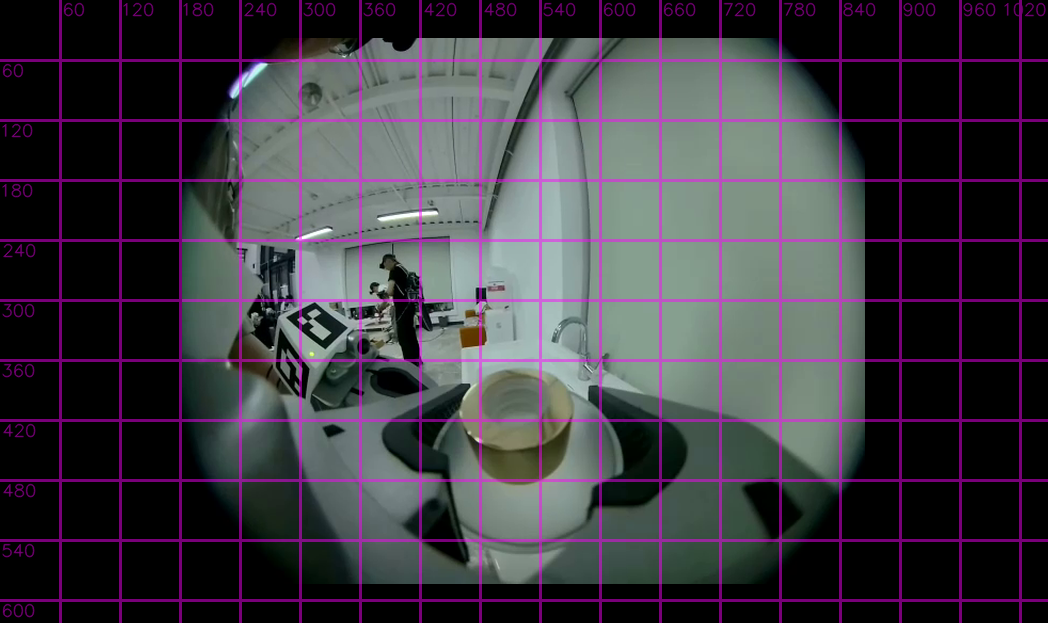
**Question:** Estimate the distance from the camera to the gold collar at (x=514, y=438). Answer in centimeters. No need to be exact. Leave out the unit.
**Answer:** 6

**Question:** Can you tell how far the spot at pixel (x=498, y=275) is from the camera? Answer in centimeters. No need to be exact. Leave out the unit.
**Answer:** 174

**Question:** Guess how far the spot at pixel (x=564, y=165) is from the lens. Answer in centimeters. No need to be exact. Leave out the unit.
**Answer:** 68

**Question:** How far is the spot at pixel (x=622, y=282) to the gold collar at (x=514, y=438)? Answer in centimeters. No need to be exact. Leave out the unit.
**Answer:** 70

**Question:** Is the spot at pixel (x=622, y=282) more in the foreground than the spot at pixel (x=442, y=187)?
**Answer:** yes

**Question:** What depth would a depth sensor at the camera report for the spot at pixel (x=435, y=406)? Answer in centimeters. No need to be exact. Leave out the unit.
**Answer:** 7

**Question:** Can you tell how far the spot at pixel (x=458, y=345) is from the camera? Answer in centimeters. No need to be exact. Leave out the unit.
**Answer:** 322

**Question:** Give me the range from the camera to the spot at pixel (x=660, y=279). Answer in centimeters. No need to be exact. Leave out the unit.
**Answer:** 44

